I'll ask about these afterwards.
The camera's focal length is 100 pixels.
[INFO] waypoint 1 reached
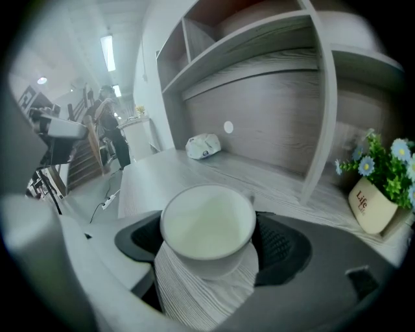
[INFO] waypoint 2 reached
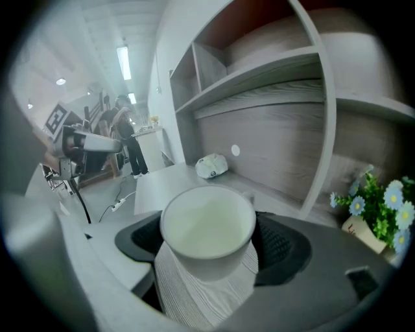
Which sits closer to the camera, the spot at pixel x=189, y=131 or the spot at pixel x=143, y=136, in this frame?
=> spot at pixel x=189, y=131
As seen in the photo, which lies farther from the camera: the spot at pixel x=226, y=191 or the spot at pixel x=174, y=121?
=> spot at pixel x=174, y=121
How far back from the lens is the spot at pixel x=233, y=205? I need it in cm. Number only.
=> 7.6
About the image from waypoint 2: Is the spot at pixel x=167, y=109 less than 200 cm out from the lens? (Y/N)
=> Y
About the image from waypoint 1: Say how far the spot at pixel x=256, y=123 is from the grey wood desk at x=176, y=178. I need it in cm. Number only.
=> 32.7
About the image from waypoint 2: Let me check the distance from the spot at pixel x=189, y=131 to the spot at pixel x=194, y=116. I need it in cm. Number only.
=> 10.0
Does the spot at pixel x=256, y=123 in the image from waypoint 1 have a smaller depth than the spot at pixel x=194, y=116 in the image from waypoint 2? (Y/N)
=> Y
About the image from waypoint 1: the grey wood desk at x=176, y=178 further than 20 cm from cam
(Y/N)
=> Y
